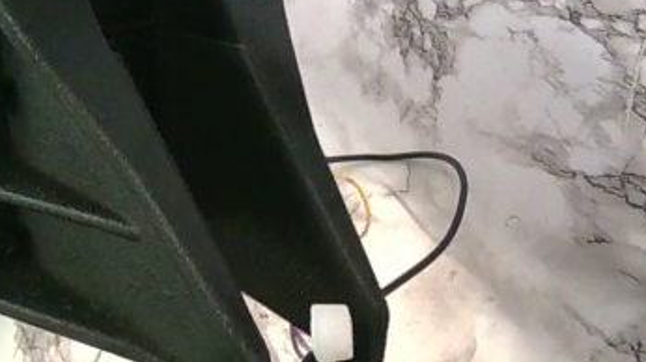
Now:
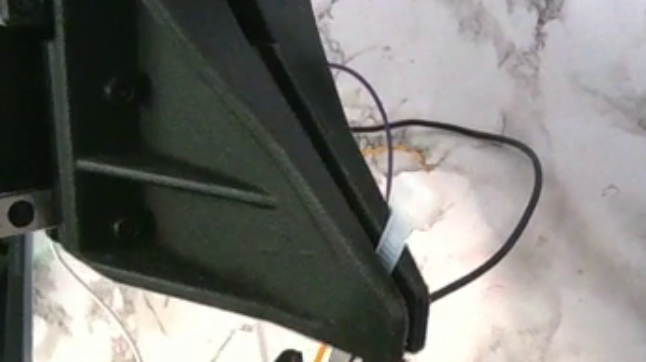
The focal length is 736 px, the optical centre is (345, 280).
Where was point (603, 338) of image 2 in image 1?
[518, 359]
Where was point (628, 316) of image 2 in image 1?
[539, 334]
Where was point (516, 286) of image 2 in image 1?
[432, 320]
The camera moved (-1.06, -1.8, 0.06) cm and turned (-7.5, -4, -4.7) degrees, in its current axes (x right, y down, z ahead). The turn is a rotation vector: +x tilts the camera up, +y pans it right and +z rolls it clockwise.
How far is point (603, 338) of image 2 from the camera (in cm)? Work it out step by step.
In image 1: (518, 359)
Lens distortion: small
With the camera's turn undone = (518, 359) rotated by (7.5, 4, 4.7) degrees = (569, 279)
Shift in y = 279 - 338 = -59 px
Pixels from centre = 279 - 280 = -1 px
Depth = (focal length * move down - pixels from centre * move ahead) / shift = (736 * (-1.8) - (-1) * 0.06) / (-59) = (-1324.8 - (-0.06)) / (-59) = -1324.74 / (-59) = 22.5 cm
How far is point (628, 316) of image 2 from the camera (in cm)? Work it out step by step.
In image 1: (539, 334)
Lens distortion: small
With the camera's turn undone = (539, 334) rotated by (7.5, 4, 4.7) degrees = (593, 256)
Shift in y = 256 - 316 = -60 px
Pixels from centre = 256 - 280 = -24 px
Depth = (focal length * move down - pixels from centre * move ahead) / shift = (736 * (-1.8) - (-24) * 0.06) / (-60) = (-1324.8 - (-1.44)) / (-60) = -1323.36 / (-60) = 22.1 cm
